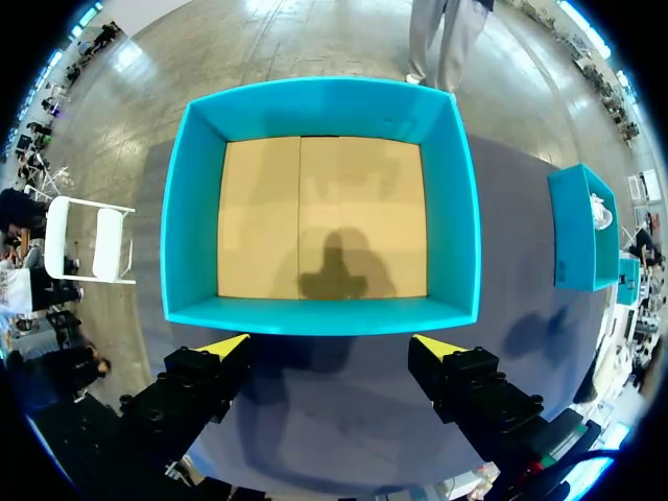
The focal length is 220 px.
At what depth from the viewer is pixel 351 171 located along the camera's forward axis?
343mm

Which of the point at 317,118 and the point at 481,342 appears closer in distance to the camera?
the point at 317,118

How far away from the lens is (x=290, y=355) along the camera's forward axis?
1.133 feet

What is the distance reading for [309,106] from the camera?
264mm

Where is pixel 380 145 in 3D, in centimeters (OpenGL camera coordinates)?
(8.3, 19.0, -34.3)

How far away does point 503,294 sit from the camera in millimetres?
348

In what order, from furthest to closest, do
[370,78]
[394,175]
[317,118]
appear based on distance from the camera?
[394,175]
[317,118]
[370,78]

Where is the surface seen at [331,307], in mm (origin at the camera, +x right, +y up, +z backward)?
(-1, -70, -293)

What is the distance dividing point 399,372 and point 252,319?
0.278 m

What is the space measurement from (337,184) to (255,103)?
0.601 feet

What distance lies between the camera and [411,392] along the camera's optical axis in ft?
1.136

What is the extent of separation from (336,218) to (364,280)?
10.6 centimetres

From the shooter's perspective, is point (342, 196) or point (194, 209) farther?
point (342, 196)

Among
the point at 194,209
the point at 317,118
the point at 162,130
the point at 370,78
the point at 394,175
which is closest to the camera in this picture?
the point at 370,78

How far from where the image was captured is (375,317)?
241mm

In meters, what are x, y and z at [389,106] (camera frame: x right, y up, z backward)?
(0.082, 0.211, -0.255)

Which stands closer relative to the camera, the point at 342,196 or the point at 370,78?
the point at 370,78

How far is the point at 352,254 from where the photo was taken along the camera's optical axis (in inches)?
13.51

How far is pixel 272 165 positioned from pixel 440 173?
26.9 centimetres

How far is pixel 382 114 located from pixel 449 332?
385mm

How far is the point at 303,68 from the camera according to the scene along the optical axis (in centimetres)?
104.0

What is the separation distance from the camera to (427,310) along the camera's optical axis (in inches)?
10.10

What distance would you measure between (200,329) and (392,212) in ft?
1.324
